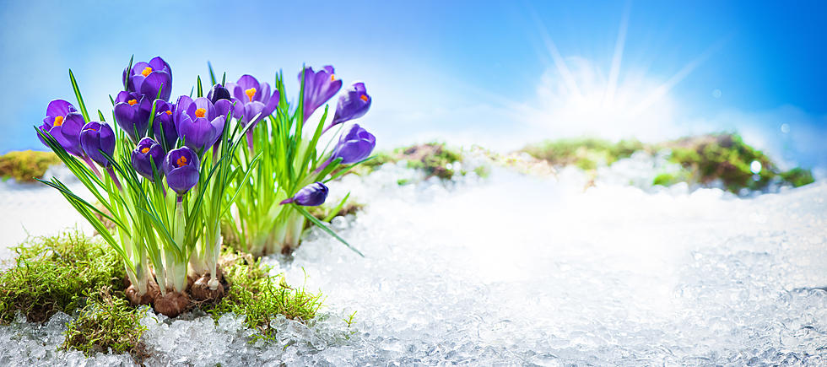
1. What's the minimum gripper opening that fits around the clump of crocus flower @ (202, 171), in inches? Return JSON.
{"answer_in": 9}
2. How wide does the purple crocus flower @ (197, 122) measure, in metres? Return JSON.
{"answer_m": 0.04}
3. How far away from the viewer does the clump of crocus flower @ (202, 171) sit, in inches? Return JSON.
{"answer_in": 17}
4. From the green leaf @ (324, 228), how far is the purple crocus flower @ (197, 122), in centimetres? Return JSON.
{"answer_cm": 15}
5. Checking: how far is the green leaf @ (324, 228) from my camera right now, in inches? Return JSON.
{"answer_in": 19}
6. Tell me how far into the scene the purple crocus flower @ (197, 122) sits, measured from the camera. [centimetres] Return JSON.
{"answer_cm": 37}
